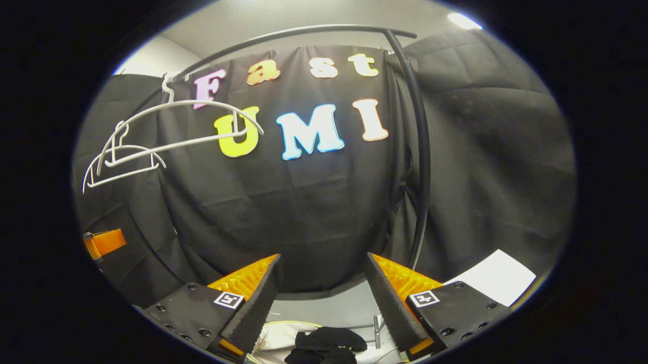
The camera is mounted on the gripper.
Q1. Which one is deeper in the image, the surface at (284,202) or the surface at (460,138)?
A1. the surface at (284,202)

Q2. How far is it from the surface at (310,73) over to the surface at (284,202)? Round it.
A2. approximately 89 cm

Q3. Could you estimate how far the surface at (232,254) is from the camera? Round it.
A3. approximately 84 cm

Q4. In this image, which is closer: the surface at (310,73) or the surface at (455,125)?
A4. the surface at (455,125)

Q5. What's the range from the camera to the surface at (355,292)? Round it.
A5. approximately 89 cm

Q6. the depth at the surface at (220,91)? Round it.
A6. approximately 79 cm

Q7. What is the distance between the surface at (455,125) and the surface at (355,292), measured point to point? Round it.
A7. approximately 124 cm

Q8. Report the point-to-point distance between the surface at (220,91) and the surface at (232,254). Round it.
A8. approximately 118 cm

